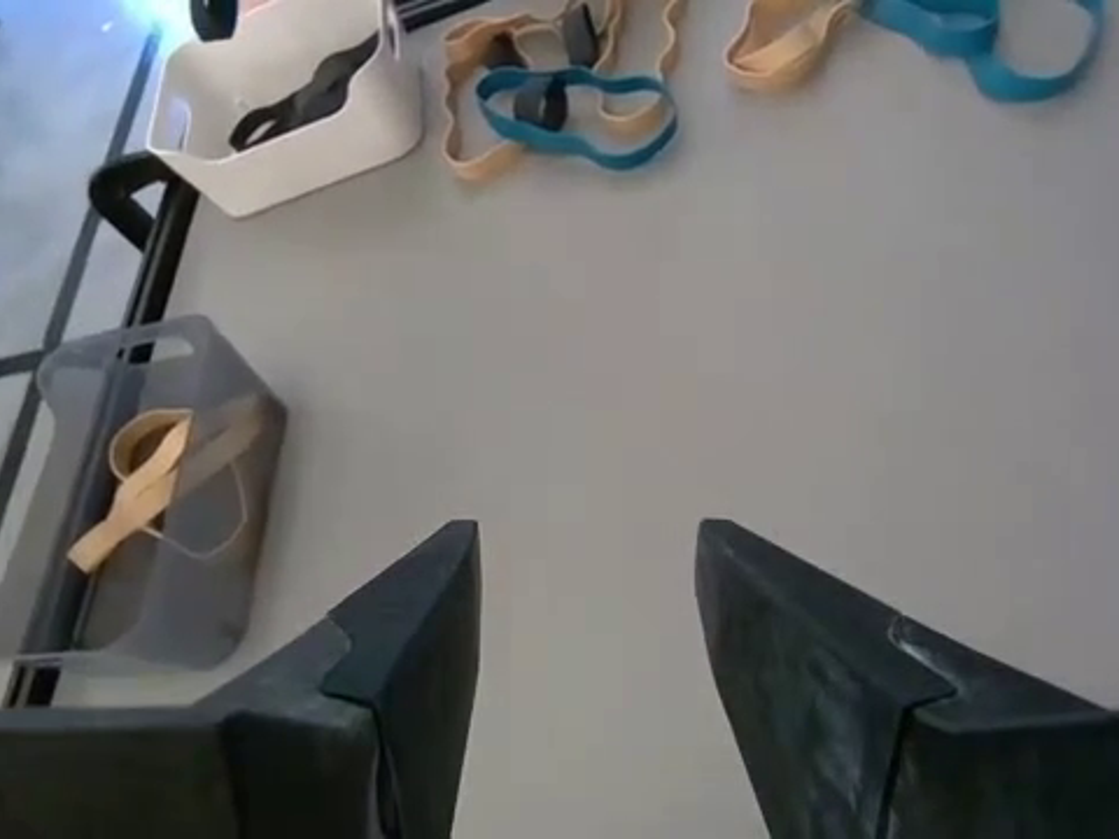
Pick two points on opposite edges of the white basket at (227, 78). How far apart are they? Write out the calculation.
Physical size ~ 19.9 cm
Edges: (149, 150), (400, 54)
Size in the image = sqrt((400 - 149)**2 + (150 - 54)**2) = 269 px
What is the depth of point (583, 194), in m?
0.487
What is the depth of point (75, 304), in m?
2.132
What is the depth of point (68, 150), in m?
2.576
